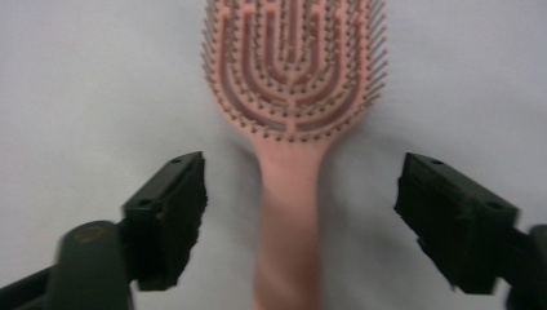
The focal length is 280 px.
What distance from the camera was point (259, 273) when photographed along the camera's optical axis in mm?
100

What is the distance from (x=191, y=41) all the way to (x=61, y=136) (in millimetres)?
71

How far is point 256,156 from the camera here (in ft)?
0.410

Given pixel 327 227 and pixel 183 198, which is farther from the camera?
pixel 327 227

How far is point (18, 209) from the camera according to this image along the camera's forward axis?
0.120m

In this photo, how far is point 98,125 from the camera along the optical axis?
12.4 cm

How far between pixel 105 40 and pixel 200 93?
50 mm

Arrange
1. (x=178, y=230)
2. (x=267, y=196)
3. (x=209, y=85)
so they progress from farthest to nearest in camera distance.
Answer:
(x=209, y=85) → (x=267, y=196) → (x=178, y=230)

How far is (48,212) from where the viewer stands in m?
0.121

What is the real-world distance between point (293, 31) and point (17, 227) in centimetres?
14.5

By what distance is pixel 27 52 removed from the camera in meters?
0.126

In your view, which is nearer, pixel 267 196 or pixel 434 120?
pixel 267 196

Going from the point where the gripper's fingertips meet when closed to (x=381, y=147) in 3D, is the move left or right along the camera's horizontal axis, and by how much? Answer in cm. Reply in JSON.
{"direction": "right", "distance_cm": 4.0}

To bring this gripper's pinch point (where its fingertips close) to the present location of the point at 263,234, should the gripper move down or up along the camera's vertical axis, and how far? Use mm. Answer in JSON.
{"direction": "down", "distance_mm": 22}

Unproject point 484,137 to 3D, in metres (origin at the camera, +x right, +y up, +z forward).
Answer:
(0.097, 0.008, 0.128)

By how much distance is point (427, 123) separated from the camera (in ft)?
0.420

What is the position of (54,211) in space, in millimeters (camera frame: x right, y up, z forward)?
(-95, -25, 121)

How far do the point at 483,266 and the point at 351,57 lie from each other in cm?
8.7

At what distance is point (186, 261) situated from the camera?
0.078m

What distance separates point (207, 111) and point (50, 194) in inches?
3.02

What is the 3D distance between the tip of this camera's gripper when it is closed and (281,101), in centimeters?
2.9

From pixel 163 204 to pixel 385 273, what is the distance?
102 millimetres

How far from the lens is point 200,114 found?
0.413ft

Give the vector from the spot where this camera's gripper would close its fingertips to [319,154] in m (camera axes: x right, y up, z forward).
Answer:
(0.009, 0.007, -0.004)

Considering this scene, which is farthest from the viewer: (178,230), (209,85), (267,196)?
(209,85)

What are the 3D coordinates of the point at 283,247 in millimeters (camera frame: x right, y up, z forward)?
(4, -33, 100)
